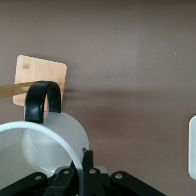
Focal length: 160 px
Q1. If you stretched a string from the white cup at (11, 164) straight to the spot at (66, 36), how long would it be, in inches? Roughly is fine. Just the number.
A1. 16

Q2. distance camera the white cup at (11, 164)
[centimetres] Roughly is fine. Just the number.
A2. 16

